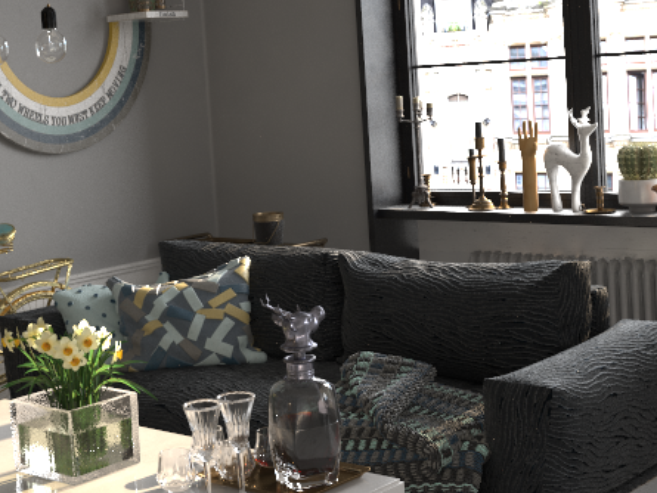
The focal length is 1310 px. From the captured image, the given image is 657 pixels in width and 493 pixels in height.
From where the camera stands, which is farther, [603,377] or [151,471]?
[603,377]

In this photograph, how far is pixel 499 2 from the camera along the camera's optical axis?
133 ft

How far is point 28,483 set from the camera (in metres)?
3.00

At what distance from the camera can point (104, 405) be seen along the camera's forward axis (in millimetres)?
3008

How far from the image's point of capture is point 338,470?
2.99 metres

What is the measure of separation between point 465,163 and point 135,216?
36.8 meters

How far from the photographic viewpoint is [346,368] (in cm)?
404

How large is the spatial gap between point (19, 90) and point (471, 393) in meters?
2.49

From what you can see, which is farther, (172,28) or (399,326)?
(172,28)

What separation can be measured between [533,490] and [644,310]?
1978mm

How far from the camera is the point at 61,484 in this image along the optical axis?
9.76 ft

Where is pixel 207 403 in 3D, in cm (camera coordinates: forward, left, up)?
(277, 26, -33)

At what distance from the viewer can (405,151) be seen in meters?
5.79

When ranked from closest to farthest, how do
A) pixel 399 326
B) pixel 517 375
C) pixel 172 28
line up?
pixel 517 375 < pixel 399 326 < pixel 172 28

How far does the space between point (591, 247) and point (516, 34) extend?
35.9 m

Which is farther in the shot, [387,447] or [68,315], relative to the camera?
[68,315]

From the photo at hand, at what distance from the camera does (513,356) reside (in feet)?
13.2

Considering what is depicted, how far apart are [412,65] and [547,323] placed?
6.63 ft

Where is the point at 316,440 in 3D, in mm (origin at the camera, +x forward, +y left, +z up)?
(2839, 28, -414)

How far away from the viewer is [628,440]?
3653 mm

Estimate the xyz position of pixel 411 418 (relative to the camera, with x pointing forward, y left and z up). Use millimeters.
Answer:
(3713, -227, -477)

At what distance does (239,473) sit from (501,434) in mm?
901

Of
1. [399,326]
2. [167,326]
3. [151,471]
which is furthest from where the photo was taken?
[167,326]
